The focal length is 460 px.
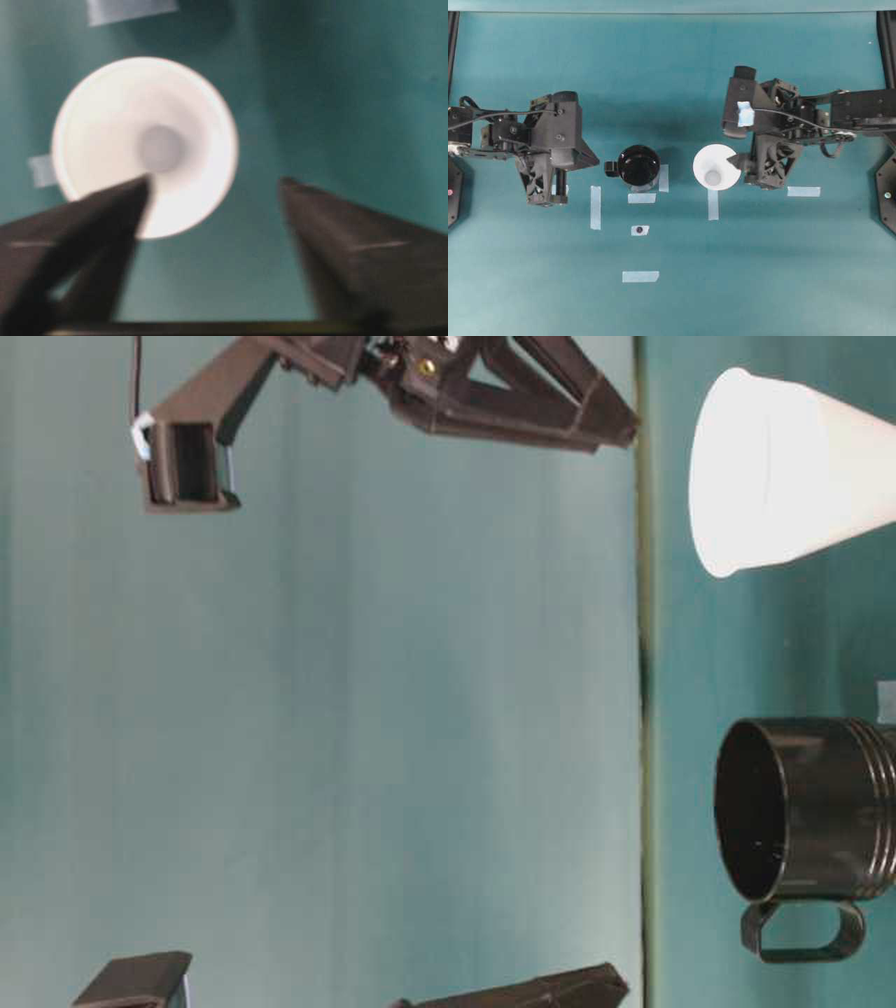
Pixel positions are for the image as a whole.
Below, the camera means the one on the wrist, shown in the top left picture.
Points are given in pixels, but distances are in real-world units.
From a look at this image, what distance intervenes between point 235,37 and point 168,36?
0.04 meters

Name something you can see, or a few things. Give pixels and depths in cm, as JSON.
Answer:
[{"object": "cup", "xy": [143, 144], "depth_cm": 26.5}]

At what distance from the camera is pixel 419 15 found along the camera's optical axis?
263 mm

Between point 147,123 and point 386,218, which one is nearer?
point 386,218

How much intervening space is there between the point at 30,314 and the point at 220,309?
20.5 centimetres

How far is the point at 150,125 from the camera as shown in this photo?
26.2 cm

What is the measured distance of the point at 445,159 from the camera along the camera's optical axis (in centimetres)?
26.9

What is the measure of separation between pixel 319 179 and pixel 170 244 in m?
0.10

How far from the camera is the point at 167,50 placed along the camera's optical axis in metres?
0.26

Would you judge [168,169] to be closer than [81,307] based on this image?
No

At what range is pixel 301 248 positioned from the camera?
13.6 centimetres

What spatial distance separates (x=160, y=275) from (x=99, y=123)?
0.10 meters

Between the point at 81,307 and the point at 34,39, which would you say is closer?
the point at 81,307

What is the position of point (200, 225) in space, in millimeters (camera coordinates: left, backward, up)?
(12, -270, -30)

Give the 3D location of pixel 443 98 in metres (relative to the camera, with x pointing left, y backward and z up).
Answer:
(-0.130, -0.267, 0.045)

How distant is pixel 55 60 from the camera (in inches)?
10.28

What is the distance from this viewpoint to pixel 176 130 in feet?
0.87

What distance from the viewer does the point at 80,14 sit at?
25.9 centimetres
